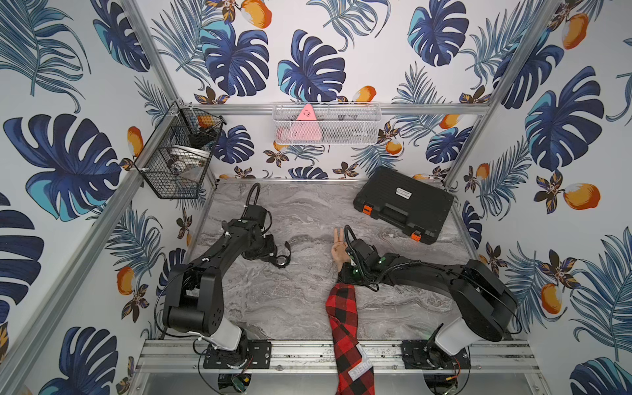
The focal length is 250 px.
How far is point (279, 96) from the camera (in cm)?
92.7
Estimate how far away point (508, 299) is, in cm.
47.5
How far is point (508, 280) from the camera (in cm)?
86.4
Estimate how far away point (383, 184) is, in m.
1.139
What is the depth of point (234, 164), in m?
1.217
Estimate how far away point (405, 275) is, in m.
0.589
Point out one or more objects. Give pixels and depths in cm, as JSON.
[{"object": "black wire basket", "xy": [172, 163], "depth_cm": 85.8}, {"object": "pink triangle item", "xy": [306, 124], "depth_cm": 93.8}, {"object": "black plastic tool case", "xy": [416, 206], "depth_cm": 108.8}]
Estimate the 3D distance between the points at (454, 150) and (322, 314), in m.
0.941
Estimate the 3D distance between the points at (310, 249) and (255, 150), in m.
0.532
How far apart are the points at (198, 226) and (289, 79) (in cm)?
74.9
